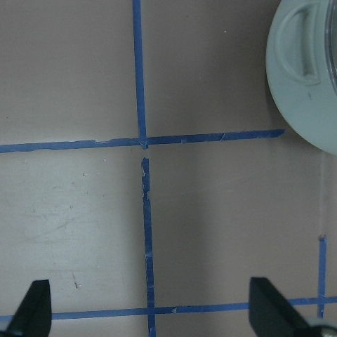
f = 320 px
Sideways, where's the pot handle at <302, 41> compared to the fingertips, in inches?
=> right: 7in
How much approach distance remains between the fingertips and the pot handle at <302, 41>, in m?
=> 0.18m
